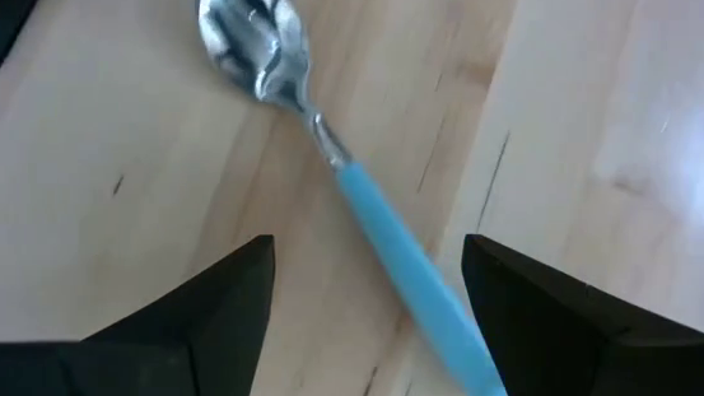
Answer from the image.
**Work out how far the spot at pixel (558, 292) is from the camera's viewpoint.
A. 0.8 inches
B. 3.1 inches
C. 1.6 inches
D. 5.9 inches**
B. 3.1 inches

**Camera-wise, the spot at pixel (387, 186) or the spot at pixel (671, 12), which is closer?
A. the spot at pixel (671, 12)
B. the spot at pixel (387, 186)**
B. the spot at pixel (387, 186)

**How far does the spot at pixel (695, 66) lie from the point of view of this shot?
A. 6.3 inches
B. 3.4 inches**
A. 6.3 inches

